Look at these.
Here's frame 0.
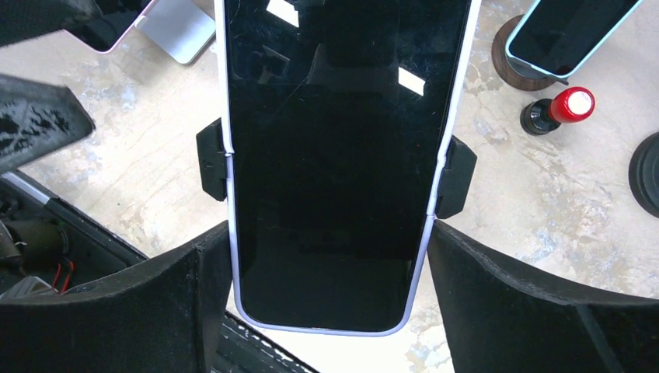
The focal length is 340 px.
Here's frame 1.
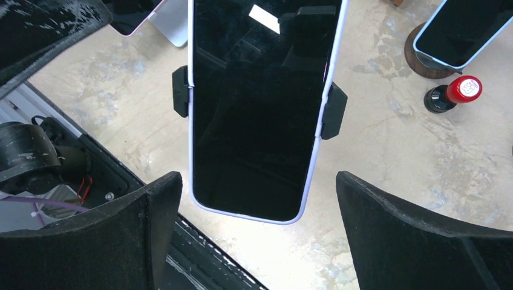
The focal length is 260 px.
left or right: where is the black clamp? right
